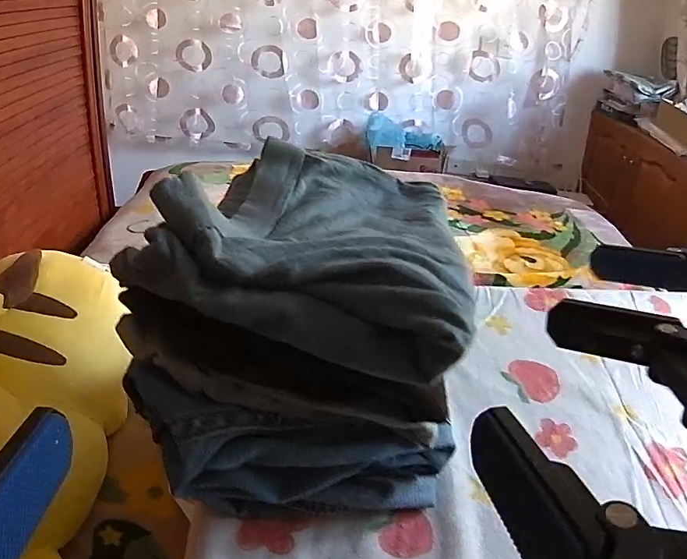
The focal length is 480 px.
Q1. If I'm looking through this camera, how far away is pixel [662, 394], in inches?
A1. About 13.2 inches.

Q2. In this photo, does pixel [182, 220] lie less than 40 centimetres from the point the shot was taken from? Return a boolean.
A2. True

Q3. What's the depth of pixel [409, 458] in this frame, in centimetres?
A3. About 21.7 centimetres.

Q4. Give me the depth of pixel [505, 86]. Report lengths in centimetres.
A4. About 194.4 centimetres.

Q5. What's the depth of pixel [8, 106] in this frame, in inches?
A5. About 25.0 inches.

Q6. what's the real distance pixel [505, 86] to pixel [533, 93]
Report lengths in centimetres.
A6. About 14.3 centimetres.

